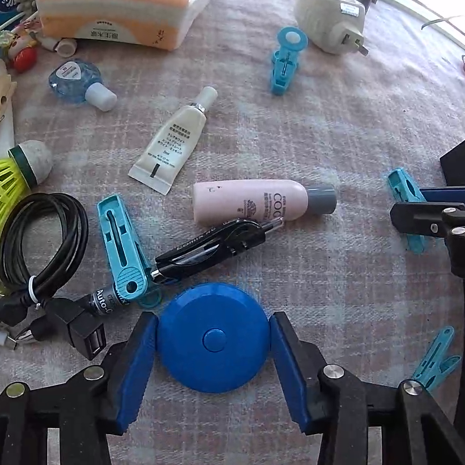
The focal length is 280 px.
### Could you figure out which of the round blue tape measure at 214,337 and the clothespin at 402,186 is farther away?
clothespin

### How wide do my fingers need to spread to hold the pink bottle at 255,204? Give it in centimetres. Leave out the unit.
1.9

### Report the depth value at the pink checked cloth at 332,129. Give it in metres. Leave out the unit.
0.151

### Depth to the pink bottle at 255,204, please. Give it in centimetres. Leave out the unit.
11.7

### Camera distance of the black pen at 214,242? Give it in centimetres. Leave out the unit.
11.3

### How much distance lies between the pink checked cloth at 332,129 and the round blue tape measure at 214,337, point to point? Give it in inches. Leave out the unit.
5.4

